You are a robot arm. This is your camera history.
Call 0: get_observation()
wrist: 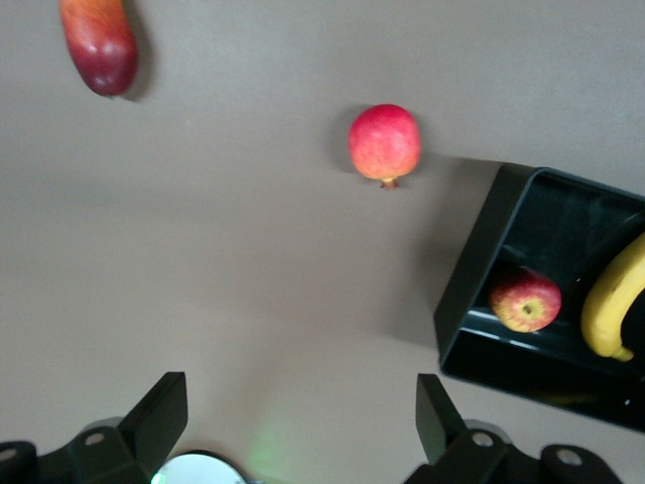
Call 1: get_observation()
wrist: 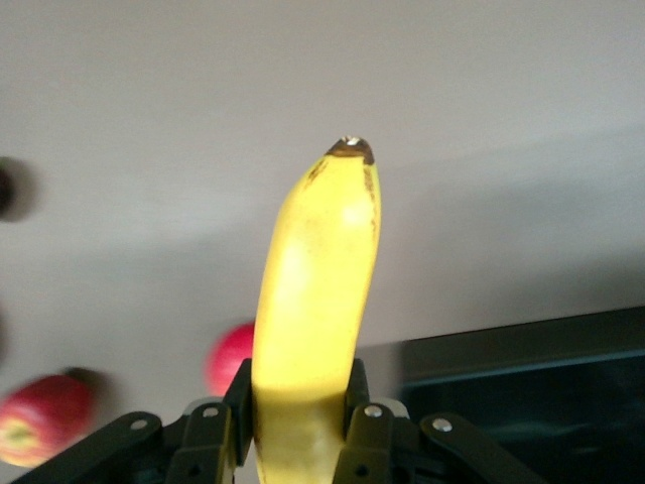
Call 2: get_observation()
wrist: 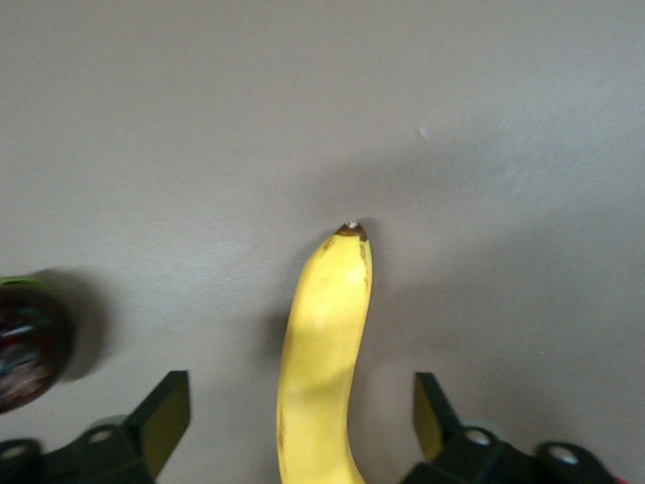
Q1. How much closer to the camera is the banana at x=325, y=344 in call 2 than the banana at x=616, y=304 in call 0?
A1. 10.9 inches

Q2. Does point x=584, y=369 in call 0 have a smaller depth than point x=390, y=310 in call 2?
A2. no

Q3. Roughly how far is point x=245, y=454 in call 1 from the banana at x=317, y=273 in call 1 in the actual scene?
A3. 2.6 inches

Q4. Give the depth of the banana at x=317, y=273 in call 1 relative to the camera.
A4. 4.9 inches

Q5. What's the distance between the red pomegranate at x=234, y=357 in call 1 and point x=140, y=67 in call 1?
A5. 10.6 inches

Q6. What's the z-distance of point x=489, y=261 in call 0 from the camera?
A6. 15.0 inches

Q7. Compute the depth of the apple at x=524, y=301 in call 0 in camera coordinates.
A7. 16.9 inches

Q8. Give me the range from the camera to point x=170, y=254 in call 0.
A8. 20.6 inches

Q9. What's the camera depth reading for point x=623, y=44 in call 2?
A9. 7.7 inches

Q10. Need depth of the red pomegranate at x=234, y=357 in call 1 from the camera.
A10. 11.7 inches

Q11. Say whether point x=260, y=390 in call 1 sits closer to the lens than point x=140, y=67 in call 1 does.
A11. yes

